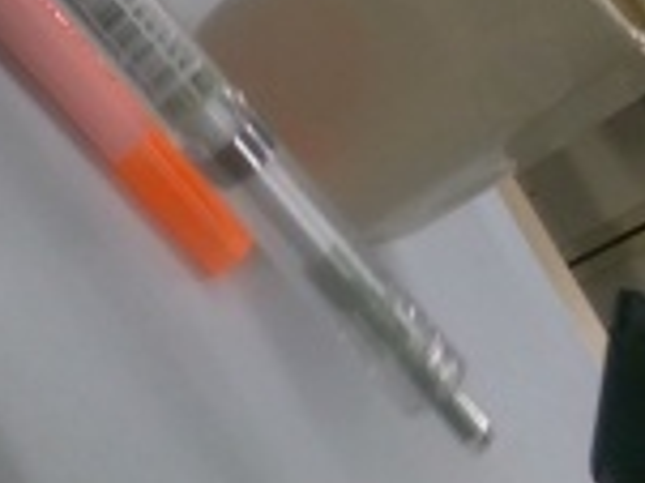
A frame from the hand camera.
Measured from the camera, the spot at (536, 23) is 22.2 centimetres away.
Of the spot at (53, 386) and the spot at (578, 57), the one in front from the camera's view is the spot at (53, 386).
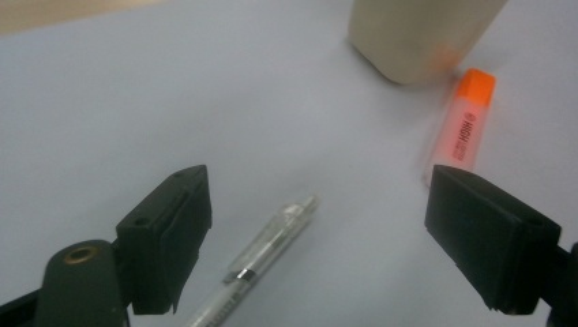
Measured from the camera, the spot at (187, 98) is 20.3 centimetres away.
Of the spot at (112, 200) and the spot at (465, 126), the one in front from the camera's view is the spot at (112, 200).
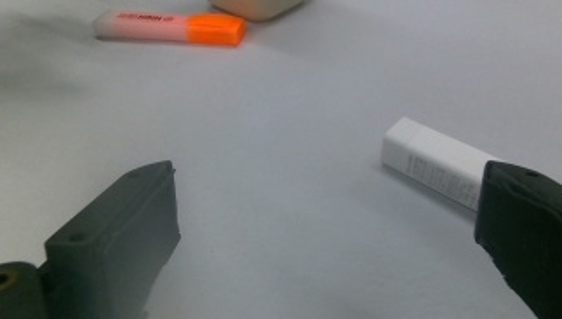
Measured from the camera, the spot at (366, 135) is 20.6 centimetres away.
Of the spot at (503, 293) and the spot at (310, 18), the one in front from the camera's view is the spot at (503, 293).
